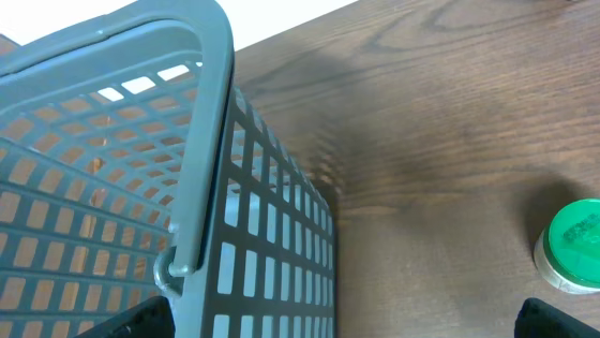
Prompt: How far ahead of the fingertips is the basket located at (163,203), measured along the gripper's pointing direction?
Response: About 0.317m.

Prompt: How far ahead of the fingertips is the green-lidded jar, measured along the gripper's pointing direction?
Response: About 0.142m.

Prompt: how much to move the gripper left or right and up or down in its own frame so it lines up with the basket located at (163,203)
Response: Shift 0.230m to the left and 0.132m down.

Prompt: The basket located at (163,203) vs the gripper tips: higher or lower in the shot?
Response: The basket located at (163,203) is higher in the shot.

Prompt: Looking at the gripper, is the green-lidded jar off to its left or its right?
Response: Confirmed: right.

